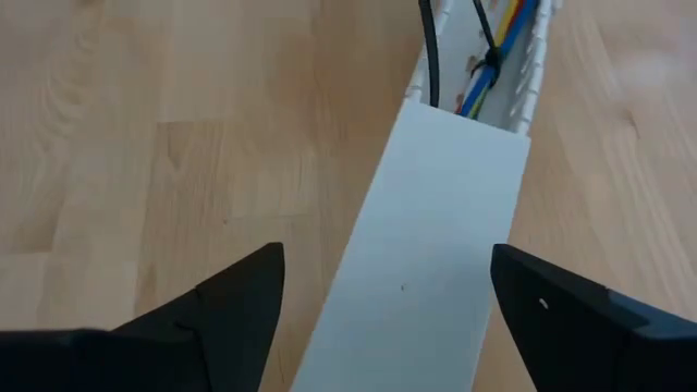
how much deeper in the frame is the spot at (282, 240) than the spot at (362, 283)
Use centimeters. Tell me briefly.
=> About 5.3 cm.
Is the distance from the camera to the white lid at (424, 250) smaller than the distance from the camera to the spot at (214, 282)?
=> Nope
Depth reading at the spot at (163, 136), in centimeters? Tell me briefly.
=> About 19.0 cm.
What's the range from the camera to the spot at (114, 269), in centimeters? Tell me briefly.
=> Roughly 16.3 cm from the viewpoint.
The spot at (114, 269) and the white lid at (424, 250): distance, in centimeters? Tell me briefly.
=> Roughly 14.4 cm.
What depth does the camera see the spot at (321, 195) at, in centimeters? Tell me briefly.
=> About 16.9 cm from the camera.
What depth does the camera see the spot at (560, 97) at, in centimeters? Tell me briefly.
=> Approximately 18.1 cm.
